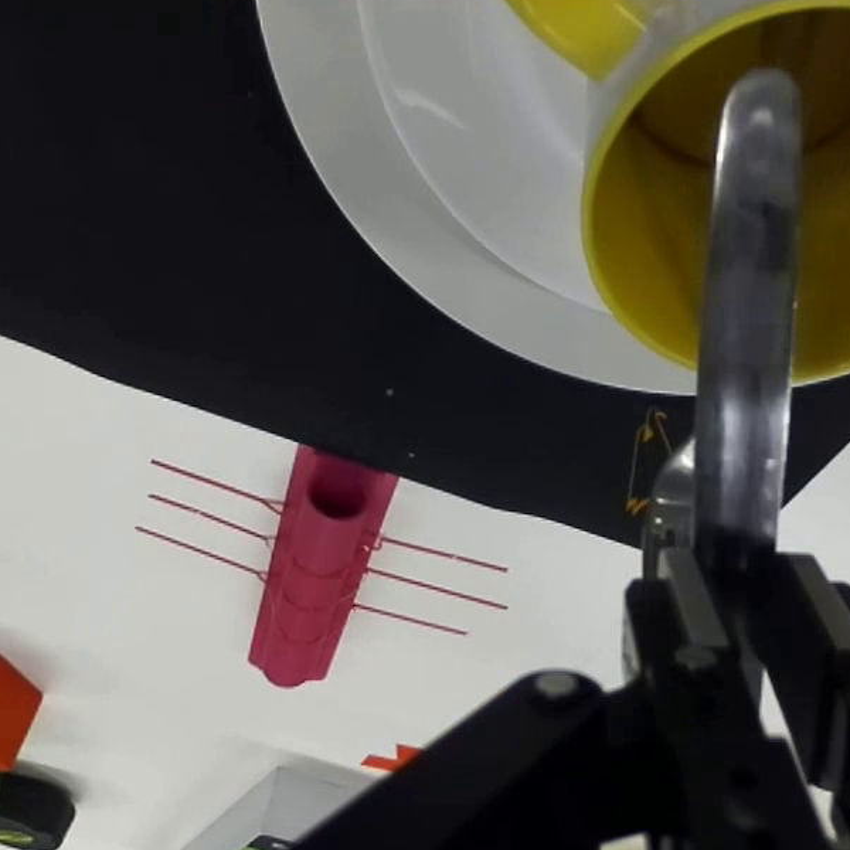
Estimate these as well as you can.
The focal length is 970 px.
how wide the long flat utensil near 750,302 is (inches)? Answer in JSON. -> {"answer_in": 0.6}
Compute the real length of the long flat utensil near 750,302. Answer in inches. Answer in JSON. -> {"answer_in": 3.0}
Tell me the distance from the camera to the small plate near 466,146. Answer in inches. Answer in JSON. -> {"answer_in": 10.7}
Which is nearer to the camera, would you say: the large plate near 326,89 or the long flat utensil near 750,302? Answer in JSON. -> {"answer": "long flat utensil"}
